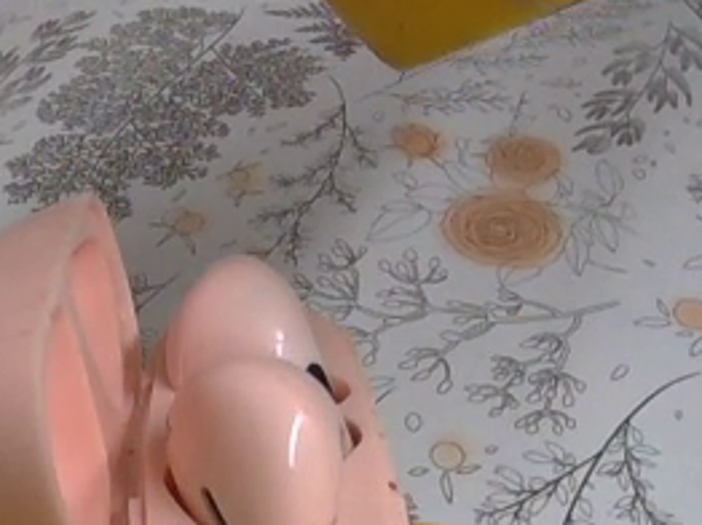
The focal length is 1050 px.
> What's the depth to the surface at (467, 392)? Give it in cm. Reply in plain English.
The depth of the surface at (467, 392) is 29.8 centimeters.
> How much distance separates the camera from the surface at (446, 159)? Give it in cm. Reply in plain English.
In camera coordinates, the surface at (446, 159) has a depth of 38.0 centimeters.
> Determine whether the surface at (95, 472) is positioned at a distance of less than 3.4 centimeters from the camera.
No.
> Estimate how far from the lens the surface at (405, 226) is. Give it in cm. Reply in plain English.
The z-distance from the camera to the surface at (405, 226) is 35.1 centimeters.
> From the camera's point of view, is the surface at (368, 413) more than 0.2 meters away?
No.
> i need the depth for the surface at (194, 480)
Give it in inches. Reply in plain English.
The distance from the camera to the surface at (194, 480) is 2.9 inches.
